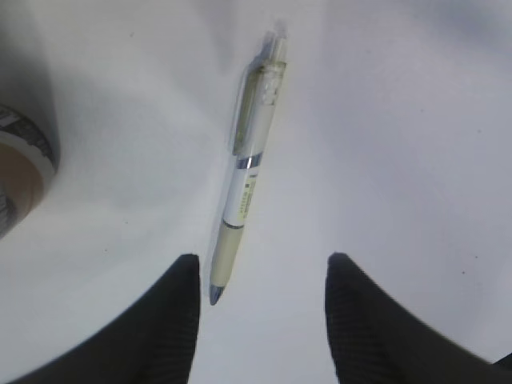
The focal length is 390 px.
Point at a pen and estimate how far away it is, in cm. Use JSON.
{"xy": [264, 80], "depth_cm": 17.3}
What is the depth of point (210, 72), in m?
0.180
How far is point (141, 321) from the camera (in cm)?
8.2
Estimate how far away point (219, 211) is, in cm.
20.8
